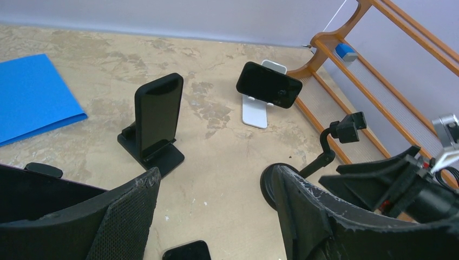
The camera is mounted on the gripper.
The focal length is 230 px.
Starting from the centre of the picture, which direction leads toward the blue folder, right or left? left
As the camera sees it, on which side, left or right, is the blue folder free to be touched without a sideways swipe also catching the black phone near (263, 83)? left
